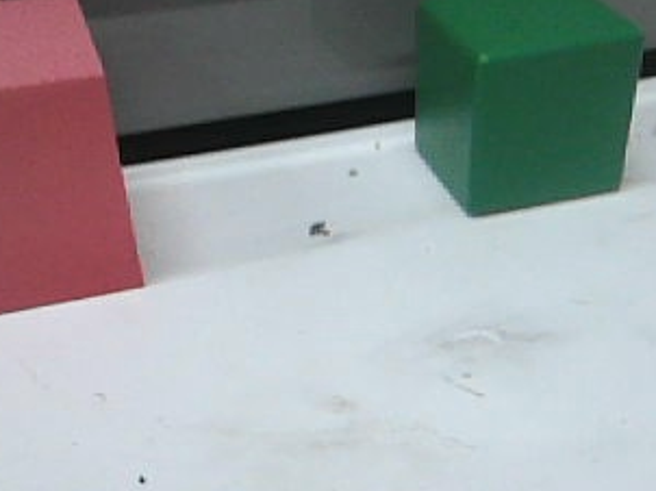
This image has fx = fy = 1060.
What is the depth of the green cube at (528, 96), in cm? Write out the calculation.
Real size ≈ 6.3 cm
Edges: (418, 96), (633, 96)
Size in pixels = 633 - 418 = 215 px
Depth = focal length * real size / size in pixels = 1060 * 6.3 / 215 = 31.1 cm
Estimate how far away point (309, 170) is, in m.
0.332
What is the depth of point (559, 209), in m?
0.311
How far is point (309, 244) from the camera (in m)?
0.300
